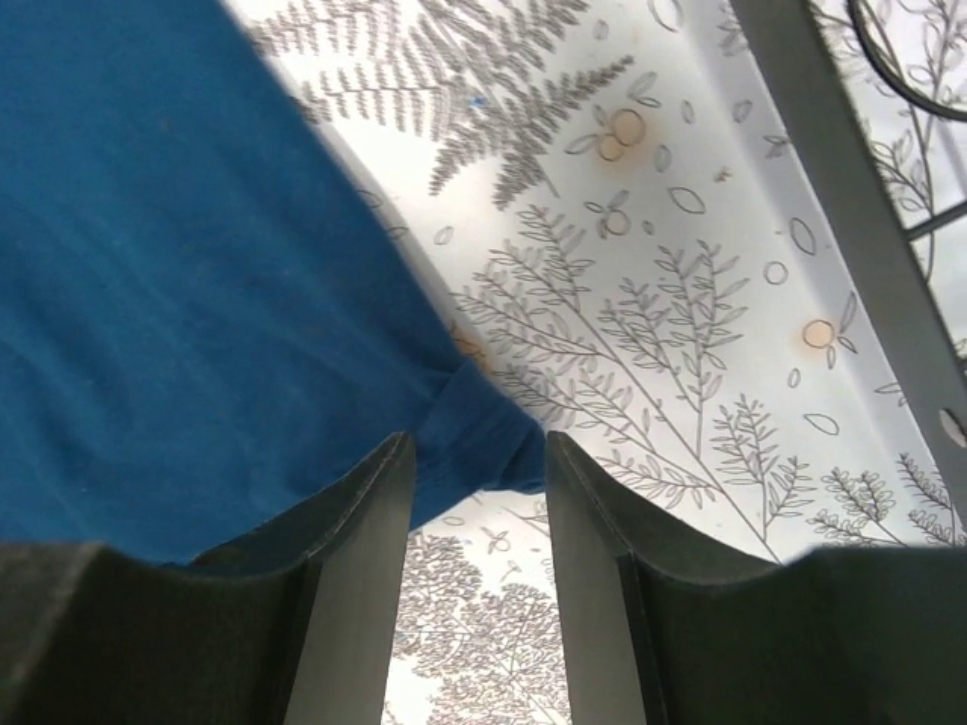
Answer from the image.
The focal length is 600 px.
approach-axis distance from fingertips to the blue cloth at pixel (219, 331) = 51mm
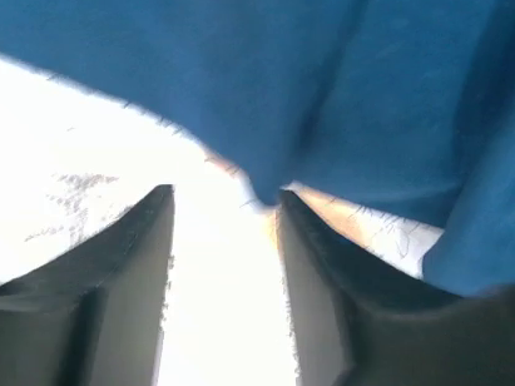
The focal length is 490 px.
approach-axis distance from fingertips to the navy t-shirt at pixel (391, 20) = 37mm
